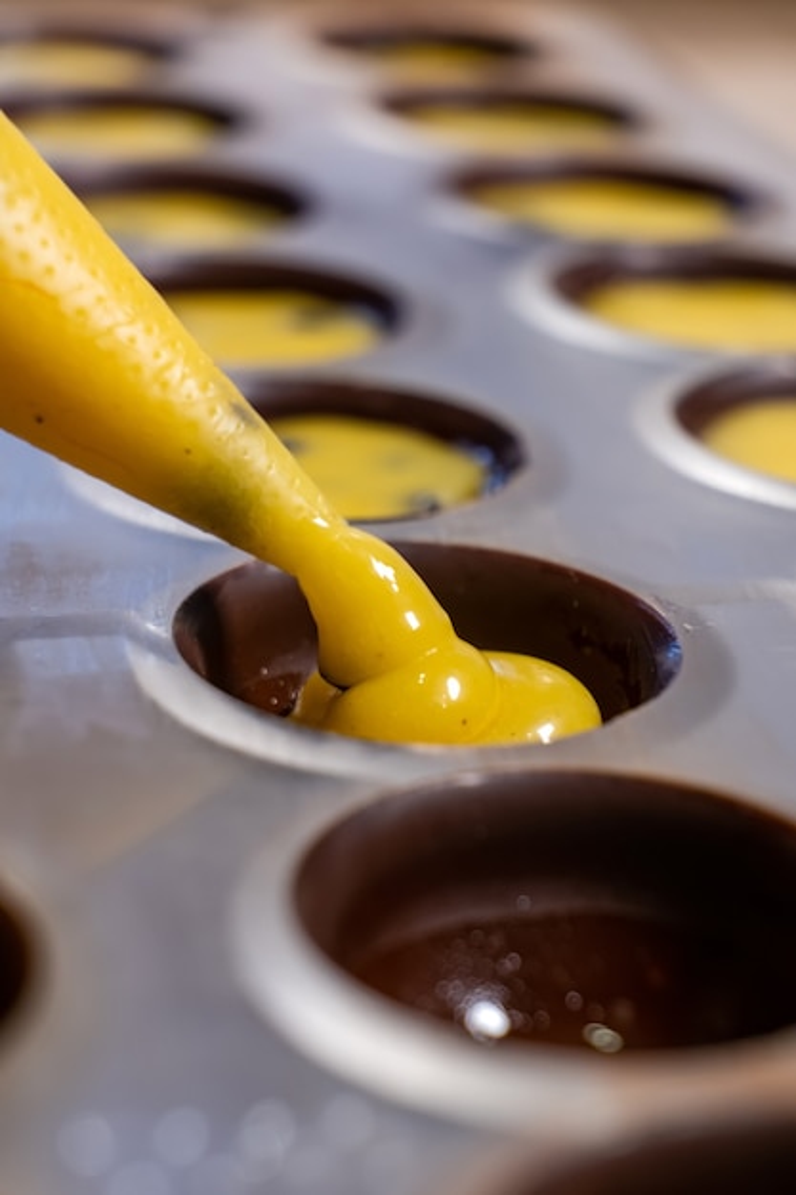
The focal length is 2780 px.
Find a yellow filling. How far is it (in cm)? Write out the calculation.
Location: (609, 209)
Edges: (472, 195), (730, 218)
Span in the image = sqrt((730 - 472)^2 + (218 - 195)^2) = 259 px
Physical span: about 2.6 cm
Distance = focal length * physical span / span in the image = 2780 * 2.6 / 259 = 27.9 cm
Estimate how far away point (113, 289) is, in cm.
15.6
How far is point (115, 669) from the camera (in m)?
0.17
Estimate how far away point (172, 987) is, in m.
0.14
